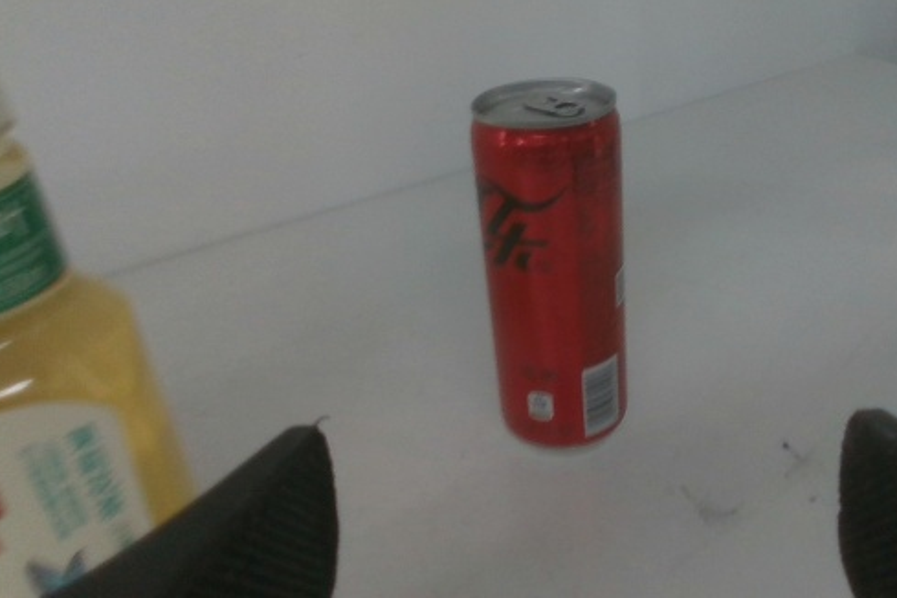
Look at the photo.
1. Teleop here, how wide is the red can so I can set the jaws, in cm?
5.3 cm.
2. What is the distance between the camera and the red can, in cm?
28.9 cm.
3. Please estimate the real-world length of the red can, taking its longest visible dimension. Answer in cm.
15.4 cm.
